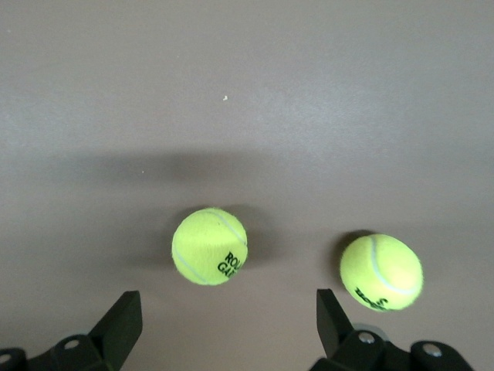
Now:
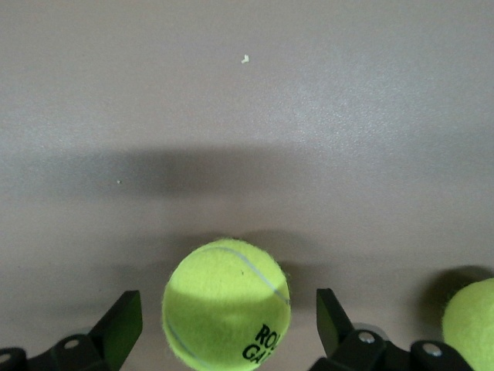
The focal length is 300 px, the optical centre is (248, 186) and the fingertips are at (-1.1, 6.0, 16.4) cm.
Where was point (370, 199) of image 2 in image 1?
[301, 187]
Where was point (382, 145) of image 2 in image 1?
[309, 153]
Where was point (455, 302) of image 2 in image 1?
[348, 250]
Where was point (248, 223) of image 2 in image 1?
[225, 200]
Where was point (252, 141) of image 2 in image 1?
[228, 148]
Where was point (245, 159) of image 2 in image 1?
[224, 159]
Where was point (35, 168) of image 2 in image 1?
[81, 163]
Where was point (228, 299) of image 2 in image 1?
[210, 237]
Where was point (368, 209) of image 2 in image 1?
[300, 193]
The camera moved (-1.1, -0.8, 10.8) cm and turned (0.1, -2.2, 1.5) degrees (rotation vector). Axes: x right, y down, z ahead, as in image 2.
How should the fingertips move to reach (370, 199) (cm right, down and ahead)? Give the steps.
Same point in image 1: (301, 187)
Lens distortion: small
Corrected for the turn = (301, 187) rotated by (-0.1, 2.2, -1.5) degrees = (313, 186)
Parallax in x = 313 - 370 = -57 px
Pixels from centre = 313 - 248 = 65 px
Depth = (focal length · move right - pixels from centre · move ahead) / parallax = (300 · (-1.1) - 65 · 10.8) / (-57) = (-330 - 702) / (-57) = -1032 / (-57) = 18.1 cm
Right of the camera = (x - centre x) · depth / focal length = (370 - 248) · 18.1 / 300 = 7.4 cm
Down from the camera = (y - centre y) · depth / focal length = (199 - 186) · 18.1 / 300 = 0.8 cm
Offset = (right, down, depth) - fingertips = (7.4, 0.8, 18.1) - (-1.1, 6.0, 16.4) = (8.5, -5.2, 1.7) cm
Would closing now pinch that exact spot? no
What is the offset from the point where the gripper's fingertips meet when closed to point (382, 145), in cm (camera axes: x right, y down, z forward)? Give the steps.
Same point in image 1: (309, 153)
Lens distortion: small
Corrected for the turn = (309, 153) rotated by (-0.1, 2.2, -1.5) degrees = (320, 151)
Parallax in x = 320 - 382 = -62 px
Pixels from centre = 320 - 248 = 72 px
Depth = (focal length · move right - pixels from centre · move ahead) / parallax = (300 · (-1.1) - 72 · 10.8) / (-62) = (-330 - 777.6) / (-62) = -1107.6 / (-62) = 17.9 cm
Right of the camera = (x - centre x) · depth / focal length = (382 - 248) · 17.9 / 300 = 8.0 cm
Down from the camera = (y - centre y) · depth / focal length = (145 - 186) · 17.9 / 300 = -2.4 cm
Offset = (right, down, depth) - fingertips = (8.0, -2.4, 17.9) - (-1.1, 6.0, 16.4) = (9.1, -8.4, 1.5) cm
Would closing now pinch that exact spot? no
